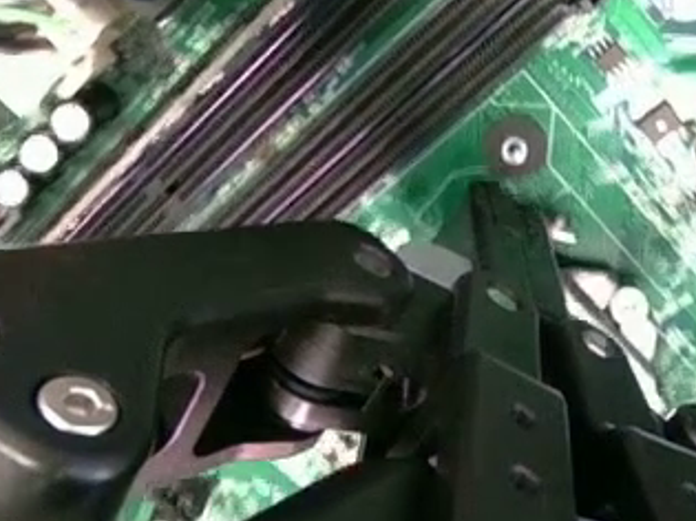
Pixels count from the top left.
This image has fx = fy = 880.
Operator: What's the distance from my viewpoint to the spot at pixel (588,73)?
Robot: Around 15.1 centimetres.
Operator: Say which is more distant from the camera: the spot at pixel (396,43) or the spot at pixel (257,409).
Robot: The spot at pixel (396,43).
Operator: How far does the spot at pixel (191,51) lie from the point of view of this shot?
Robot: Around 15.8 centimetres.
Operator: Depth ordering question: the spot at pixel (619,422) in front of the spot at pixel (460,270) relative to the camera?
Robot: Yes.
Operator: What depth would a depth sensor at the camera report for the spot at pixel (310,407)?
Robot: Around 11.2 centimetres.
Operator: Roughly how far is the spot at pixel (310,407) from the spot at pixel (588,73) in the actual scene?
Robot: Around 8.0 centimetres.
Operator: How far is the spot at pixel (257,409) away from the spot at pixel (619,422)?
Robot: Around 4.6 centimetres.
